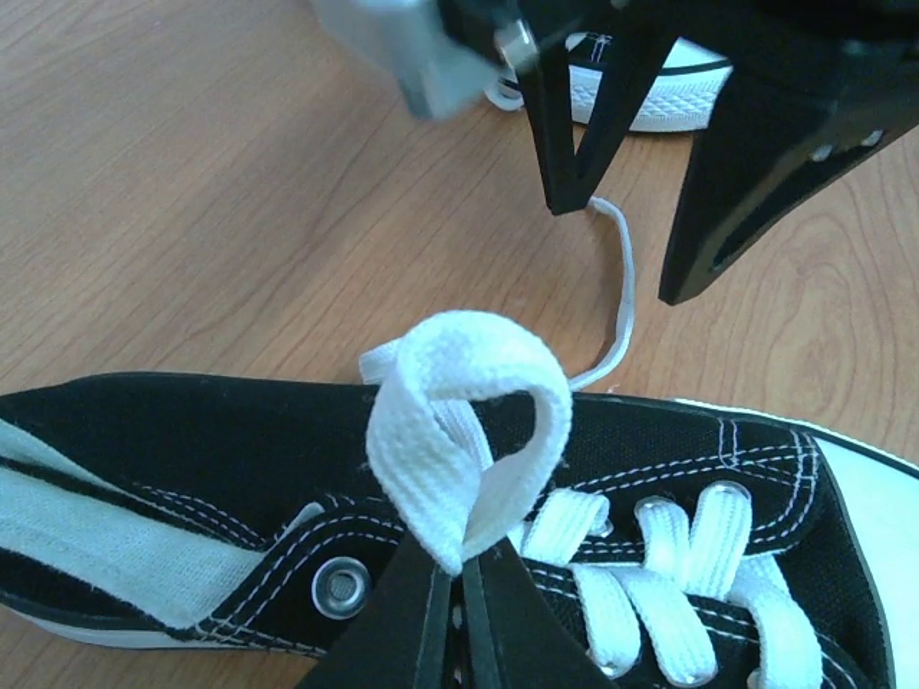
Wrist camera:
How far sideways must you move the gripper to be aligned with the shoe @ (x=678, y=104) (m)? Answer in a sentence.
Laterally, the shoe @ (x=678, y=104) lies away from the gripper tips by 0.093 m to the right.
Homework: in the wrist camera image, how far above or below the gripper axis is the shoe @ (x=678, y=104) (m)? Answer in a sentence.
In the wrist camera image, the vertical offset of the shoe @ (x=678, y=104) from the gripper's pointing line is 0.066 m up.
Please tell me the depth of the shoe @ (x=678, y=104) as seen from the camera. Report lengths in m. Answer in a sentence.
From the viewpoint of this photo, the shoe @ (x=678, y=104) is 0.237 m away.
